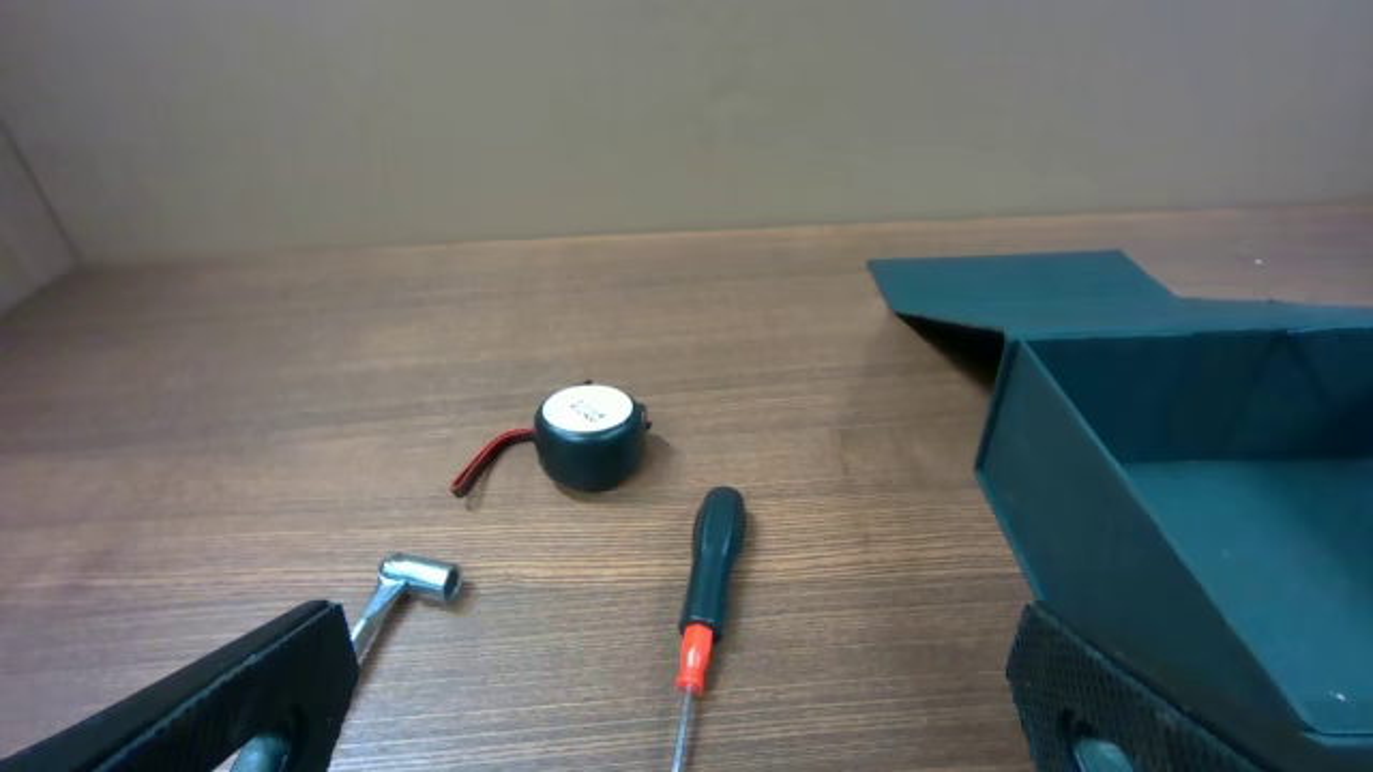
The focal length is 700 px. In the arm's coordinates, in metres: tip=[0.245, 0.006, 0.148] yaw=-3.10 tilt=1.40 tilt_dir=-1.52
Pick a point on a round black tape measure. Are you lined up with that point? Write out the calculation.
Round black tape measure: at (588, 436)
Going straight down, the gripper lands: below the image
Offset right in the image: about -0.052 m
Offset up in the image: about 0.195 m
Image right, in the arm's axes = (cos(yaw), sin(yaw)) = (cos(-3.10), sin(-3.10)) = (-0.999, -0.042)
Image up, in the arm's axes = (-sin(yaw), cos(yaw)) = (0.042, -0.999)
Move = offset right * image right + offset up * image up = -0.052 * (-0.999, -0.042) + 0.195 * (0.042, -0.999) = (0.060, -0.193) m
Goal = tip + move = (0.245, 0.006) + (0.060, -0.193) = (0.305, -0.187) m
Length of the move = sqrt(0.060^2 + (-0.193)^2) = 0.202 m
Lined up (within 0.02 m)? 0.202 >= 0.02, so no
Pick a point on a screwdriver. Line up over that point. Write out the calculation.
Screwdriver: at (713, 562)
Going straight down, the gripper lands: below the image
Offset right in the image: about 0.005 m
Offset up in the image: about 0.136 m
Image right, in the arm's axes = (cos(yaw), sin(yaw)) = (cos(-3.10), sin(-3.10)) = (-0.999, -0.042)
Image up, in the arm's axes = (-sin(yaw), cos(yaw)) = (0.042, -0.999)
Move = offset right * image right + offset up * image up = 0.005 * (-0.999, -0.042) + 0.136 * (0.042, -0.999) = (0.001, -0.136) m
Goal = tip + move = (0.245, 0.006) + (0.001, -0.136) = (0.246, -0.130) m
Length of the move = sqrt(0.001^2 + (-0.136)^2) = 0.136 m
Lined up before moving (within 0.02 m)? 0.136 >= 0.02, so no
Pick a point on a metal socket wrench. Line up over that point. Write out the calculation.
Metal socket wrench: at (408, 584)
Going straight down, the gripper lands: below the image
Offset right in the image: about -0.126 m
Offset up in the image: about 0.132 m
Image right, in the arm's axes = (cos(yaw), sin(yaw)) = (cos(-3.10), sin(-3.10)) = (-0.999, -0.042)
Image up, in the arm's axes = (-sin(yaw), cos(yaw)) = (0.042, -0.999)
Move = offset right * image right + offset up * image up = -0.126 * (-0.999, -0.042) + 0.132 * (0.042, -0.999) = (0.131, -0.127) m
Goal = tip + move = (0.245, 0.006) + (0.131, -0.127) = (0.376, -0.121) m
Length of the move = sqrt(0.131^2 + (-0.127)^2) = 0.182 m
Lined up before moving (within 0.02 m)? 0.182 >= 0.02, so no
